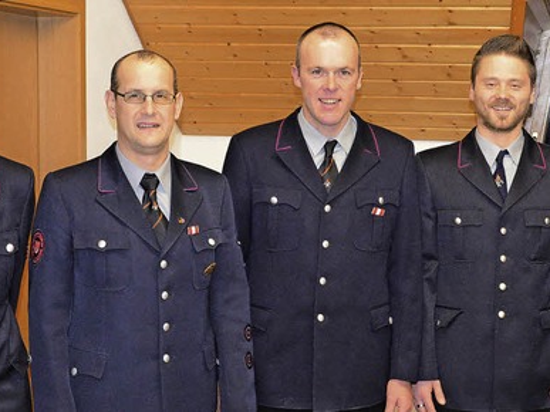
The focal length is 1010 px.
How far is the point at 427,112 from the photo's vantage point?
590 cm

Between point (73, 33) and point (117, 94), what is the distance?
2440mm

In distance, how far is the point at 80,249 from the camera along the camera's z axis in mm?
2570

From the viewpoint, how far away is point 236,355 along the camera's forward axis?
8.85ft

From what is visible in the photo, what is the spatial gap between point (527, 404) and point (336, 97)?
1060 mm

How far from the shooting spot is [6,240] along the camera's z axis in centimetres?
266

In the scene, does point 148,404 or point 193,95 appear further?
point 193,95

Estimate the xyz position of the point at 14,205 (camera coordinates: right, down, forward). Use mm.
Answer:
(-694, -2, 2723)

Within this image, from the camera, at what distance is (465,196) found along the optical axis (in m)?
2.94

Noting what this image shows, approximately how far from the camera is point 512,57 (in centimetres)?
288

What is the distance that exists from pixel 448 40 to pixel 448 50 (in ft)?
0.24

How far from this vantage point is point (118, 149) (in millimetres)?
2699

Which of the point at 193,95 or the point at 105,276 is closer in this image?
the point at 105,276

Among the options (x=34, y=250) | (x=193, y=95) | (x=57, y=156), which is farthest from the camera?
(x=193, y=95)

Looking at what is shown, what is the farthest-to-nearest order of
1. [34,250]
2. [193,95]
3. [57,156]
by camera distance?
1. [193,95]
2. [57,156]
3. [34,250]

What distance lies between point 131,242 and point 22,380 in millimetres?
489

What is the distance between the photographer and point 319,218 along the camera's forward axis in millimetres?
2898

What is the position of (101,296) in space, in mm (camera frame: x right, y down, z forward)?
(-440, 229, 2581)

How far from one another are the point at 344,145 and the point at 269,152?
22 cm

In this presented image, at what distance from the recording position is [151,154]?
2658 mm

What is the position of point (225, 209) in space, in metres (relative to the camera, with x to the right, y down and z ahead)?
(-0.13, 0.01, 2.75)

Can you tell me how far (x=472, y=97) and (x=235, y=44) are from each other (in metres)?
2.85
